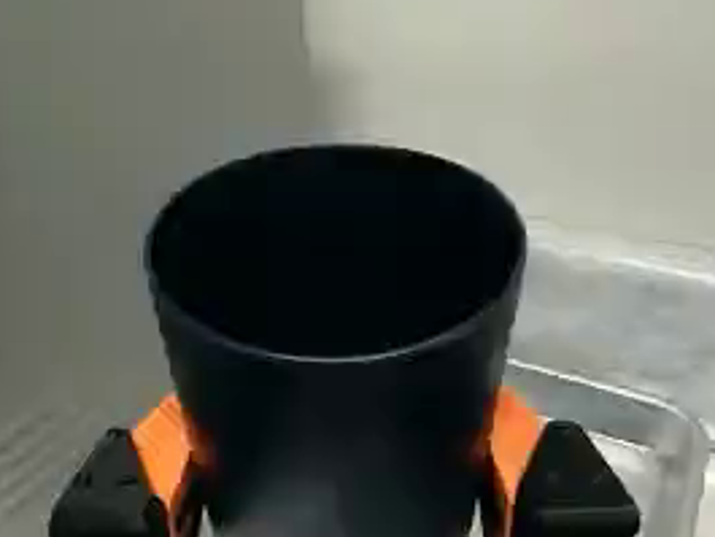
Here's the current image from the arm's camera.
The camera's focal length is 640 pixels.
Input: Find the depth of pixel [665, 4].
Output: 328 millimeters
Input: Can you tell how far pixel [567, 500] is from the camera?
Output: 122 millimeters
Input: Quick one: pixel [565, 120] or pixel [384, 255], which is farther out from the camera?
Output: pixel [565, 120]
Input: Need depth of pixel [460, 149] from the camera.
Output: 415 millimeters
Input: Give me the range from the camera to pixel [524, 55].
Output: 372 millimeters
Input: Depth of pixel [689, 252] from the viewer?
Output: 364 millimeters
